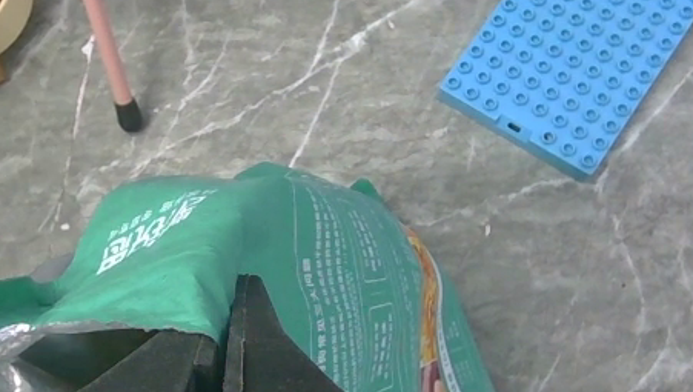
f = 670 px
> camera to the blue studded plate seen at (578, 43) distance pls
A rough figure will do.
around 532 mm
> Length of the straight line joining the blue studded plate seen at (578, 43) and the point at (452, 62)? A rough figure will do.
around 93 mm
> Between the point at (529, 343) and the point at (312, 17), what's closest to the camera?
the point at (529, 343)
